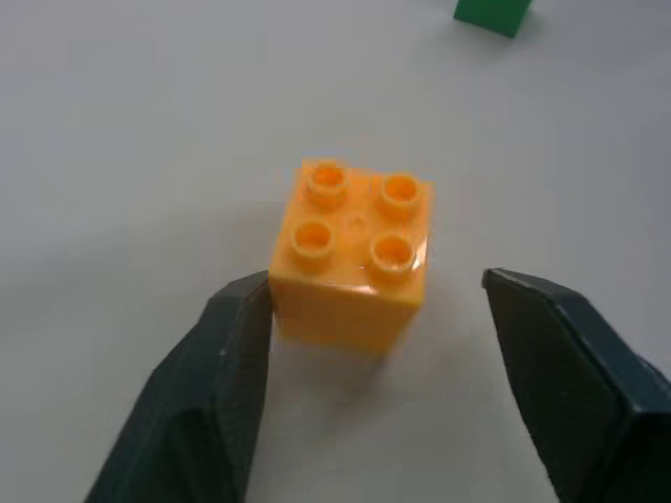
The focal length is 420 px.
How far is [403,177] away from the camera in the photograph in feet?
0.304

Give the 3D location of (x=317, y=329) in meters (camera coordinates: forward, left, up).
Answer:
(0.100, 0.004, -0.018)

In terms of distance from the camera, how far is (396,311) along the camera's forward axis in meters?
0.088

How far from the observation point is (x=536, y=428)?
0.074m

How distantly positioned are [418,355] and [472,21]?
171mm

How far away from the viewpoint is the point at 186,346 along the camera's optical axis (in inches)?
2.63

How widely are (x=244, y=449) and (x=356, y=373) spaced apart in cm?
4.0

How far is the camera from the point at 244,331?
0.243 feet

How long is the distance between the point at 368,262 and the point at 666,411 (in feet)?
0.169

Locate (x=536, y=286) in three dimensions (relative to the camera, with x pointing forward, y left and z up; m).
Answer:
(0.083, -0.041, -0.007)

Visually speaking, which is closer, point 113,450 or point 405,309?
point 113,450

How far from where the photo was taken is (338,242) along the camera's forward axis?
3.48 inches

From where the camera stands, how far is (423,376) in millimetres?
101

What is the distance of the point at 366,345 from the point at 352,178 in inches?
1.59

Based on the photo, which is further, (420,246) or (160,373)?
(420,246)

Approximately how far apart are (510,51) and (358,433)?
177 mm

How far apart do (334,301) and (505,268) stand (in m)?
0.048

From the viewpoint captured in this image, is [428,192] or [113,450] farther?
[428,192]

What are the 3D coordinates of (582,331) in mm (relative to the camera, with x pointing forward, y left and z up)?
(65, -39, -13)

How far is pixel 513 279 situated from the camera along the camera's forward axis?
9.3 centimetres

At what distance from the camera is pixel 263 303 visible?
0.089 meters
